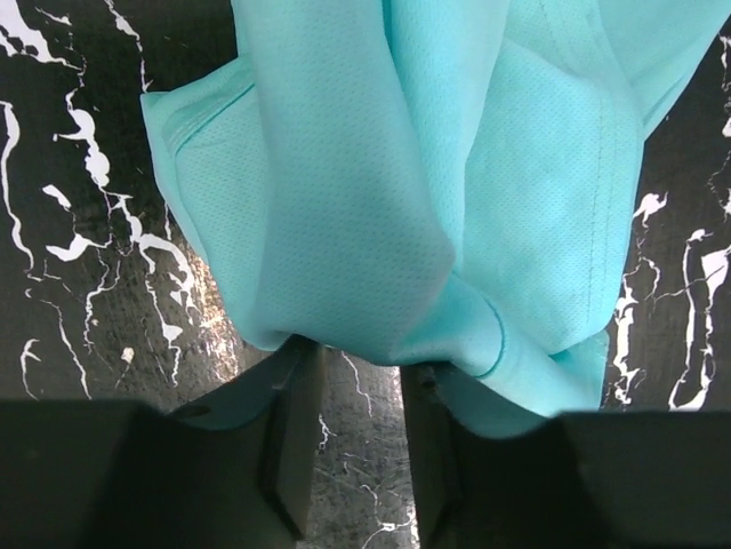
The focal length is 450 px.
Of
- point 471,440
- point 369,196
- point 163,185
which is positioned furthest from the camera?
point 163,185

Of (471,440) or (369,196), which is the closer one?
(471,440)

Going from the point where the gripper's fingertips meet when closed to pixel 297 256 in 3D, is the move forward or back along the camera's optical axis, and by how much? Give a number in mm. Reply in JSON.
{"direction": "back", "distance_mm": 39}

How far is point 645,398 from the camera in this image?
0.720ft

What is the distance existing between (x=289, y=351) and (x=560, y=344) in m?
0.117

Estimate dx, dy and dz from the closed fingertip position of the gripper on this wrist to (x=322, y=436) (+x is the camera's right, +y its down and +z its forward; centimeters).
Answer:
(-1.8, 5.3, 5.4)

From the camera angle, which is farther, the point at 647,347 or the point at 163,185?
the point at 647,347

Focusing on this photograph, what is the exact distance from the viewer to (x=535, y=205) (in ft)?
0.555

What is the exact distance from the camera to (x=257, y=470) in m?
0.075

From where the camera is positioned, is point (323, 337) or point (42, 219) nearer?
point (323, 337)

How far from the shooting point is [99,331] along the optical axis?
18.2 cm

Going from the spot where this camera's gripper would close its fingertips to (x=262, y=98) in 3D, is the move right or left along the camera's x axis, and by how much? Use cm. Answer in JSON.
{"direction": "left", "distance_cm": 2.4}

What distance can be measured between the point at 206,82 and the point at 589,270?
156 millimetres

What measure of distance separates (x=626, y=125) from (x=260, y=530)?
0.173 m

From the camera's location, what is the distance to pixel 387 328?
108mm

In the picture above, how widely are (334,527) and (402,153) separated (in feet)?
0.618

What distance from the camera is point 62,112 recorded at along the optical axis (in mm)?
164

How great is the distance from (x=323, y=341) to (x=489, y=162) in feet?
0.321

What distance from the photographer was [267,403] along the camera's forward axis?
0.271 ft

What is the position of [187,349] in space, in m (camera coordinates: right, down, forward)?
(-0.076, 0.030, 0.188)

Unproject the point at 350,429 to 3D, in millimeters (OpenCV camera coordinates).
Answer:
(-8, 69, 204)

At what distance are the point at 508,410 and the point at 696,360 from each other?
0.196 m

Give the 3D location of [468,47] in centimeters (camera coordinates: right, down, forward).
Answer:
(2.9, -6.6, 12.7)

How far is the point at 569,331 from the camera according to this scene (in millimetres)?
177

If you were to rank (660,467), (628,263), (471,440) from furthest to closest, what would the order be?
(628,263)
(471,440)
(660,467)

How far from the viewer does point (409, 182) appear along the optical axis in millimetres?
104

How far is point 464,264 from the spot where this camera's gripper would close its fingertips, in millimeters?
55
